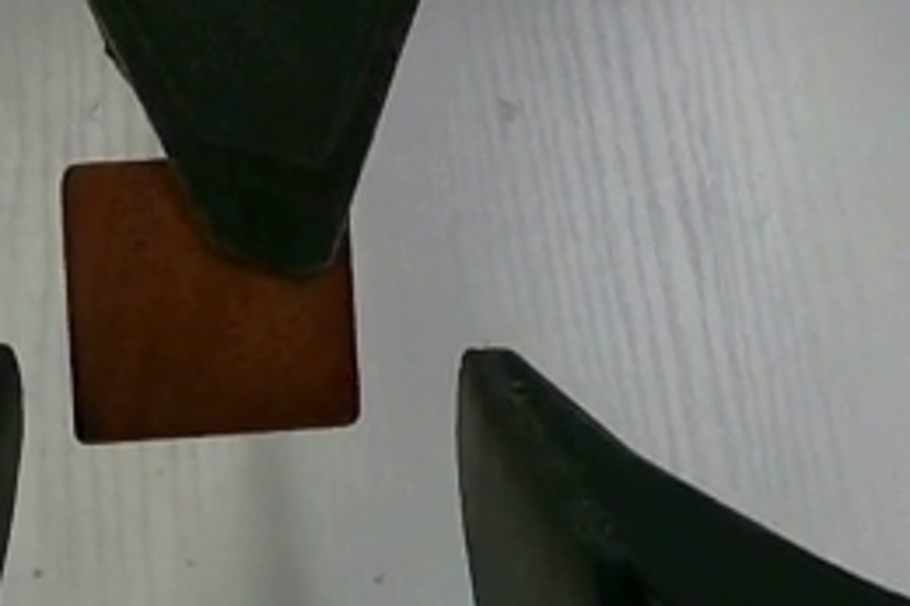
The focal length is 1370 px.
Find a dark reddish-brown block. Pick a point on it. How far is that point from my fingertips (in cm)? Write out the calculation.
Where the fingertips would meet: at (223, 450), depth ≈ 14.8 cm
Dark reddish-brown block: at (194, 345), depth ≈ 14.8 cm
Forward = object depth − fingertip depth = 14.8 − 14.8 = 0.0 cm
Right of the fingertips ≈ -0.3 cm
Down from the fingertips ≈ -1.1 cm
Straight-line distance = √(forward² + right² + down²) = √(0.0² + (-0.3)² + (-1.1)²) = 1.1 cm
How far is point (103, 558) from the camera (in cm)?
27.2
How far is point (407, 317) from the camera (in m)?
0.274
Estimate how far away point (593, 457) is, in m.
0.109
